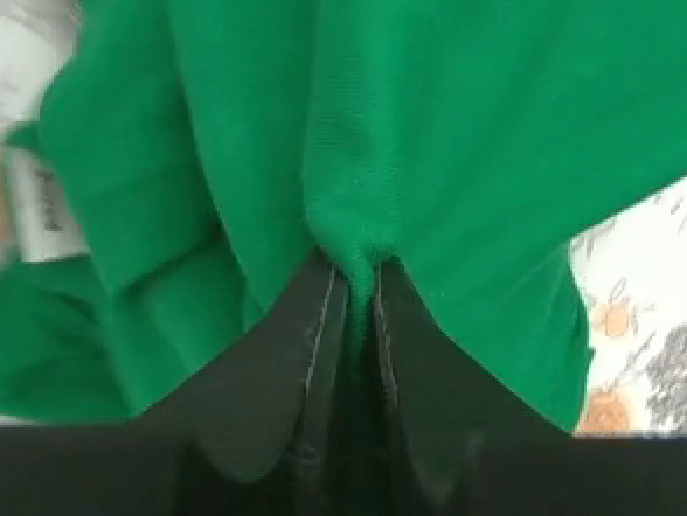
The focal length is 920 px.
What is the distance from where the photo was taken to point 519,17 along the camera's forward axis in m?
0.153

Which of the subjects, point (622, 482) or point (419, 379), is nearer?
point (622, 482)

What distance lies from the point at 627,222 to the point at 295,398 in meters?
0.299

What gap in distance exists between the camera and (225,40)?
18.4 cm

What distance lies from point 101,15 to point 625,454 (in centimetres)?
22.6

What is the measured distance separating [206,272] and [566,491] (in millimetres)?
205

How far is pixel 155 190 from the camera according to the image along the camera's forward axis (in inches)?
9.07

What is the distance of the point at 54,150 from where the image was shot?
233 millimetres

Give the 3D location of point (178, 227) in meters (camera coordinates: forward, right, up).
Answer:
(0.231, -0.041, 0.008)

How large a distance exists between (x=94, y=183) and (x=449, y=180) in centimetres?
11.4

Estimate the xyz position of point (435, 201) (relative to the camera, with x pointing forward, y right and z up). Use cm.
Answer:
(15.2, 1.5, 0.9)

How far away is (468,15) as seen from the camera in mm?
149

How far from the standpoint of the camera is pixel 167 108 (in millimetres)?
228

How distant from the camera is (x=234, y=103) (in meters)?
0.177

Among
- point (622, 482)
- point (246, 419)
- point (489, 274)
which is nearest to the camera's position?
point (622, 482)

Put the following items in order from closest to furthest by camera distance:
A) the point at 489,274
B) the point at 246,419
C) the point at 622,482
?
the point at 622,482
the point at 246,419
the point at 489,274

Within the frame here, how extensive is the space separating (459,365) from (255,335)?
0.95 inches

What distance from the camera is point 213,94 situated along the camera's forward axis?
18.1 centimetres

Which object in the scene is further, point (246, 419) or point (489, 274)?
point (489, 274)

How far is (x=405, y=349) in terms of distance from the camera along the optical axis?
0.101m

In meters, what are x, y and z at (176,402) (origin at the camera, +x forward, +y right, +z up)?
(0.087, -0.015, -0.013)
